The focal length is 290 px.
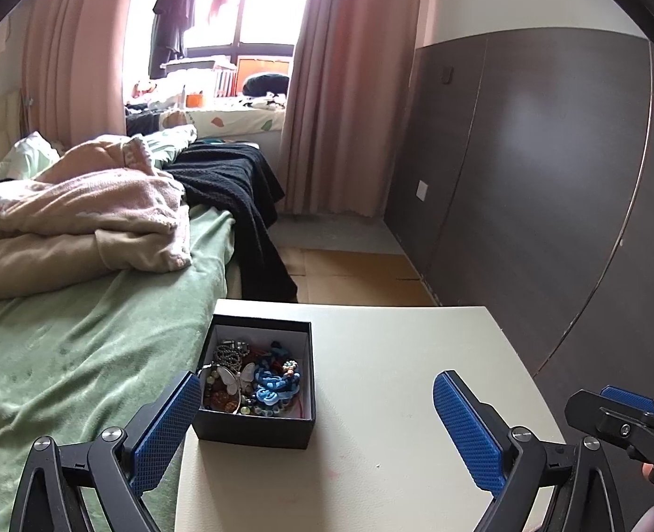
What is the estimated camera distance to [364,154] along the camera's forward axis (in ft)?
5.069

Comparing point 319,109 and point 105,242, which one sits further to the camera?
point 319,109

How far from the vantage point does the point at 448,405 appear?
90 millimetres

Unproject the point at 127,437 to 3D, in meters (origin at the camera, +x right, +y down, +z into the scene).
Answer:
(-0.056, 0.047, 0.056)

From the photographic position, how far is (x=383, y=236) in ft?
5.426

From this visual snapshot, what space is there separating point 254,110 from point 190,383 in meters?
1.669

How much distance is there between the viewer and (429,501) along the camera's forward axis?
18.1 centimetres

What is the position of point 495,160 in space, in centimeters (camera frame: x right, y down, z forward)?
(57.7, -37.3, 82.4)

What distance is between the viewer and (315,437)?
234mm

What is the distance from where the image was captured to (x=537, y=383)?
0.585m

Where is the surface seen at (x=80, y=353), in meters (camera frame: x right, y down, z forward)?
(-0.301, 0.099, 0.245)

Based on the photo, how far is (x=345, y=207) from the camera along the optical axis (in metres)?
1.731

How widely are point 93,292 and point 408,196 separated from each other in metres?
1.465

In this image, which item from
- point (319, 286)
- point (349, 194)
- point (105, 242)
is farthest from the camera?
point (349, 194)

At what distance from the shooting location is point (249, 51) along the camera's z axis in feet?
6.137

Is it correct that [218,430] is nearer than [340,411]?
Yes

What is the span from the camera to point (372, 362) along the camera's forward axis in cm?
32.4

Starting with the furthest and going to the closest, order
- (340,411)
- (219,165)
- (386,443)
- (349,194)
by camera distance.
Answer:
(349,194)
(219,165)
(340,411)
(386,443)

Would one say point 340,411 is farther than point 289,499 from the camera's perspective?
Yes

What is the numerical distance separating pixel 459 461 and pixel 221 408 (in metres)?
0.241

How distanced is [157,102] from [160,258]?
6.380ft

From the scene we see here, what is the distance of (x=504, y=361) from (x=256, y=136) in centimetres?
158.0

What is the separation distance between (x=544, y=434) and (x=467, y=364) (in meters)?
0.150
